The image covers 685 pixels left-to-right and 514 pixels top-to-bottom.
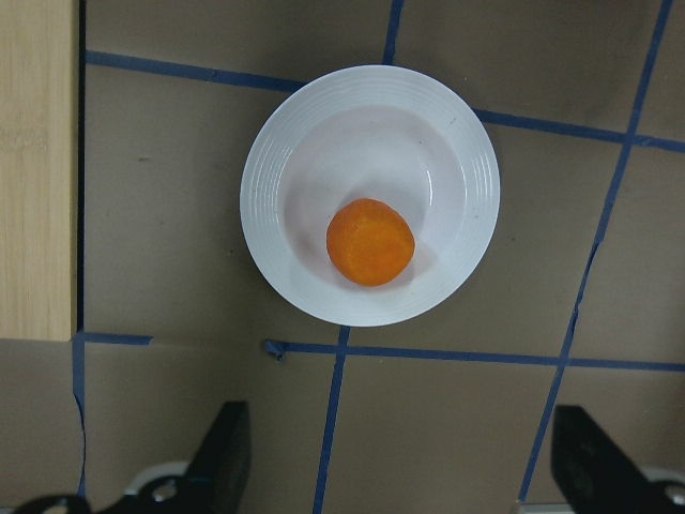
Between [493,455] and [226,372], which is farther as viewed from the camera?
[493,455]

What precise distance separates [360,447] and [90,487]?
10.71 inches

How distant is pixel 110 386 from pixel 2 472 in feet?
0.46

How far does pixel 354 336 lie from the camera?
488mm

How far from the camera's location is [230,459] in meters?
0.13

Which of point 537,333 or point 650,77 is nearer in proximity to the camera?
point 650,77

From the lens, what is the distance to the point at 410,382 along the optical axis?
1.686 feet

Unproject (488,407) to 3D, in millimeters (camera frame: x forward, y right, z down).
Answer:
(539, 156, 161)

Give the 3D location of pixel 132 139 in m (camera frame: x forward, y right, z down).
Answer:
(0.401, -0.172, -0.096)

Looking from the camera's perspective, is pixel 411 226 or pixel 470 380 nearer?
pixel 411 226

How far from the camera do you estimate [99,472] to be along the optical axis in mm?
486

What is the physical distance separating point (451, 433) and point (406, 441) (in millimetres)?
51

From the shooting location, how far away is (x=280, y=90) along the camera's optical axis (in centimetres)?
40.8

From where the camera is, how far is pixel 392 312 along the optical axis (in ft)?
1.48

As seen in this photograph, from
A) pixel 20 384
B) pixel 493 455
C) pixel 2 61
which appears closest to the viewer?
pixel 2 61

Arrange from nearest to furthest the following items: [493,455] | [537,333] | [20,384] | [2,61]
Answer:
[2,61]
[20,384]
[537,333]
[493,455]

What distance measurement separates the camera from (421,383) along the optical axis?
0.52 metres

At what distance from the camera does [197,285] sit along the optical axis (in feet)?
1.46

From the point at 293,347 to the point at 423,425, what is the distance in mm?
171

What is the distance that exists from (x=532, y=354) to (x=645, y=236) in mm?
167

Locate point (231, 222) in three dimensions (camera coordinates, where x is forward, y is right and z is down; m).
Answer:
(0.435, -0.099, -0.032)

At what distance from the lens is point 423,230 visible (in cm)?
45.2

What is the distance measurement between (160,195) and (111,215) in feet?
0.14
